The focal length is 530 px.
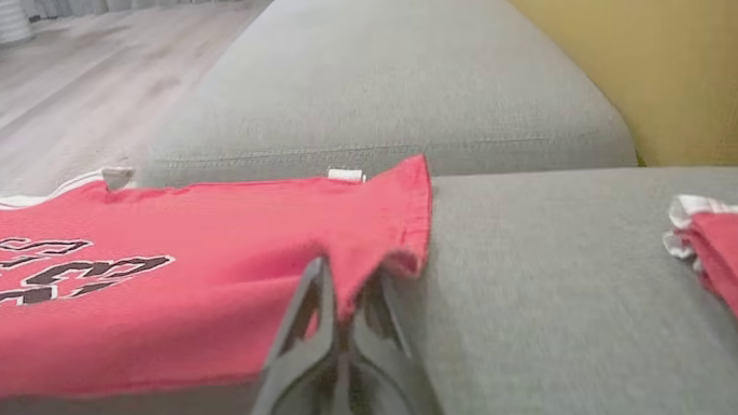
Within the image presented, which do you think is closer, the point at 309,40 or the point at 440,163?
the point at 440,163

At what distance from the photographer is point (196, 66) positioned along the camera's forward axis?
214.5cm

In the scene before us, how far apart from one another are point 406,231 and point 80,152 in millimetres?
1447

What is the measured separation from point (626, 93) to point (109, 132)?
1.451 m

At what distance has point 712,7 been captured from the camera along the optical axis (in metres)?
0.496

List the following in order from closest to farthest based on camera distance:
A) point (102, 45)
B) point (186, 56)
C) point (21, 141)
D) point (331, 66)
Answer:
1. point (331, 66)
2. point (21, 141)
3. point (186, 56)
4. point (102, 45)

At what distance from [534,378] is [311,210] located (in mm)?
158

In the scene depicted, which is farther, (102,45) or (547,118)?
(102,45)

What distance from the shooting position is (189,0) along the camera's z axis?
353.6cm

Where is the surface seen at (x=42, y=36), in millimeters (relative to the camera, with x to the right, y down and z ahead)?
(-1931, -1017, 3043)

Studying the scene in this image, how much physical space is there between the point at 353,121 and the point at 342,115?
0.017m

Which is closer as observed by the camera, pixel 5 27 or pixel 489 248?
pixel 489 248

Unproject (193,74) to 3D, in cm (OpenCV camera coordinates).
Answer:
(-68.2, -51.4, 203.9)

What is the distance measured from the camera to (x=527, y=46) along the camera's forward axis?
733 mm

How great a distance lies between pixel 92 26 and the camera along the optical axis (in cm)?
313.9

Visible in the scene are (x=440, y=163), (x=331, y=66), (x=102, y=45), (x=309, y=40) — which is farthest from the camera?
(x=102, y=45)

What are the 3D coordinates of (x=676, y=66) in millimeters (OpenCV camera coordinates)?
(308, -142, 552)

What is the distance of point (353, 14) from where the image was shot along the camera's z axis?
920 mm

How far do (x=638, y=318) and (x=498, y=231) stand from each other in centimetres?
9.4

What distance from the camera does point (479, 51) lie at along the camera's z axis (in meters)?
0.707

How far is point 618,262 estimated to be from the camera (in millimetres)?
289

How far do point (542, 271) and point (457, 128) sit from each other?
29.1 cm

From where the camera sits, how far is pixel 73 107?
182.9 cm
